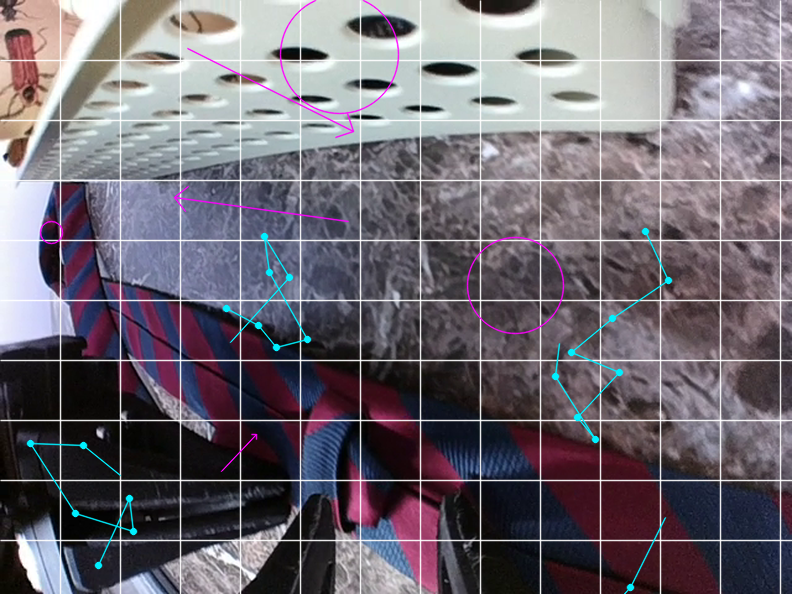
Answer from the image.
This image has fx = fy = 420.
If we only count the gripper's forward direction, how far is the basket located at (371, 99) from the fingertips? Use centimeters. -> 1.8 cm
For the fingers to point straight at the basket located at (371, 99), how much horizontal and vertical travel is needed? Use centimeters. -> Left by 0.3 cm and up by 8.9 cm
